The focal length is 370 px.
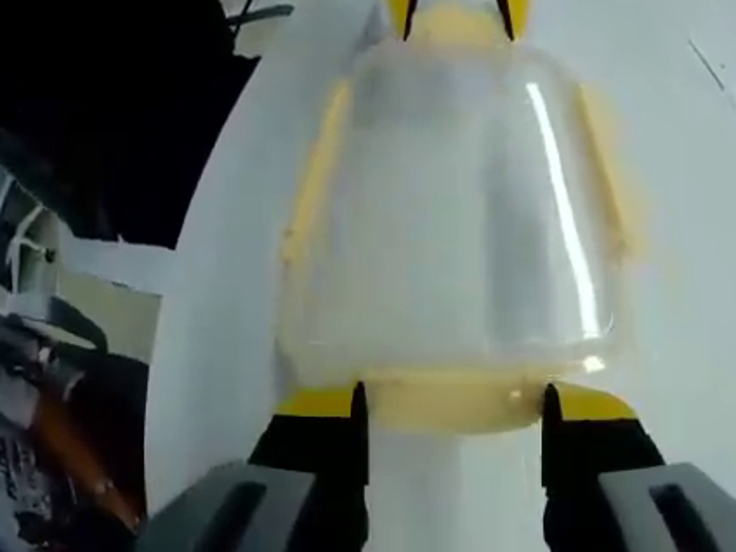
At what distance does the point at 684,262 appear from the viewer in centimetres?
18.7

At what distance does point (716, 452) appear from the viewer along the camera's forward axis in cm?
13.5

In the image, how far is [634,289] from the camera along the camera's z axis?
190mm

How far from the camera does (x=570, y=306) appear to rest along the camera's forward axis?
0.177 meters

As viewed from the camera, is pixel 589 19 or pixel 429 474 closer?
pixel 429 474

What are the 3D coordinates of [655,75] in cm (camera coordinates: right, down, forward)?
(30.3, -21.6, 26.0)

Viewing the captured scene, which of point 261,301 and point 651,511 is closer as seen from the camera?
point 651,511

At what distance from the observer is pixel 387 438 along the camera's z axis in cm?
18.6

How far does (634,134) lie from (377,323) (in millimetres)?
266

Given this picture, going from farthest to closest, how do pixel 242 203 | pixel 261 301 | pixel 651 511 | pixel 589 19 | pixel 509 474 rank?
pixel 589 19 → pixel 242 203 → pixel 261 301 → pixel 509 474 → pixel 651 511

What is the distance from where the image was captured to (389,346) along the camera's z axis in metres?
0.184

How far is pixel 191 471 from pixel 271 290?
0.137 m

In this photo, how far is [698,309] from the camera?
17.3 centimetres

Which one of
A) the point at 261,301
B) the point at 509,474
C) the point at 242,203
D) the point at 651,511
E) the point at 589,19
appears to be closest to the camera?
the point at 651,511

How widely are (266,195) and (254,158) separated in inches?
1.65

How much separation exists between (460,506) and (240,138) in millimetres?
314

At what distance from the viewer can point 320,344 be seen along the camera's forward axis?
0.640ft

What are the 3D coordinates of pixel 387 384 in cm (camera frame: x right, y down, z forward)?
(0.6, 3.8, 12.4)

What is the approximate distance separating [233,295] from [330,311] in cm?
7.9

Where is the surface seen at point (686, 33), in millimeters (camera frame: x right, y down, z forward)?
(450, -353, 290)

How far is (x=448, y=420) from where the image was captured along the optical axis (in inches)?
4.67

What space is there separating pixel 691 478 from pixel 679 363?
0.182 m
